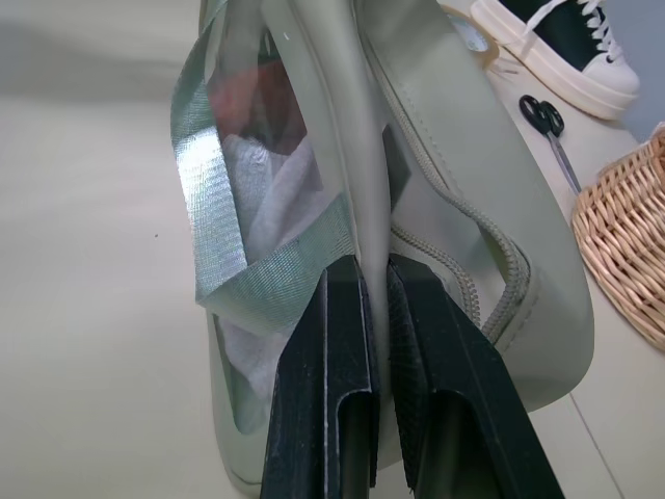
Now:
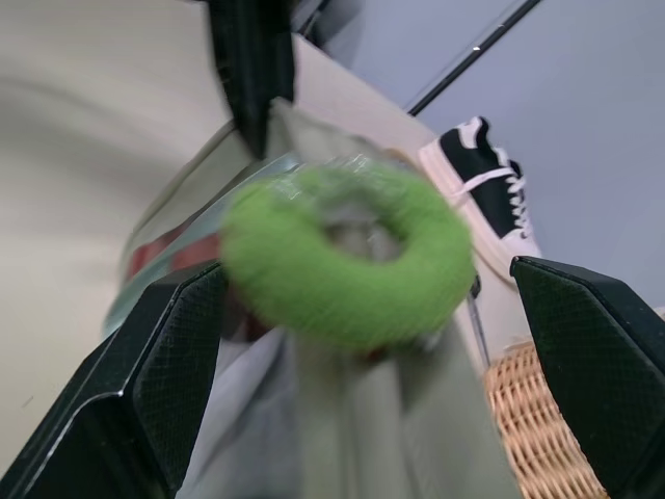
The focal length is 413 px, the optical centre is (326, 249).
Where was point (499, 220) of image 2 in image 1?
[575, 51]
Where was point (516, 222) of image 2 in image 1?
[599, 47]
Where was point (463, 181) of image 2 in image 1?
[526, 20]
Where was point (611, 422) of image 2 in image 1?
on the gripper
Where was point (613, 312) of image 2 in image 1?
on the gripper
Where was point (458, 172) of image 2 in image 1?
[517, 13]
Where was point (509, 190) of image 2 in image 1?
[584, 12]
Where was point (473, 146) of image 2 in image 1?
out of view
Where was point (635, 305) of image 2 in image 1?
on the gripper
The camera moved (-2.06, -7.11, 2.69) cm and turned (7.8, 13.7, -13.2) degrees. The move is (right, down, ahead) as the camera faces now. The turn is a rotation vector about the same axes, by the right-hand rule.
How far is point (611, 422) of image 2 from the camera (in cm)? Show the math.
Match in image 1: it moves with the camera, so can't triangulate
Depth by eye ≈ 6.9 cm
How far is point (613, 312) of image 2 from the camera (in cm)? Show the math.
Match in image 1: it moves with the camera, so can't triangulate
Depth by eye ≈ 6.8 cm
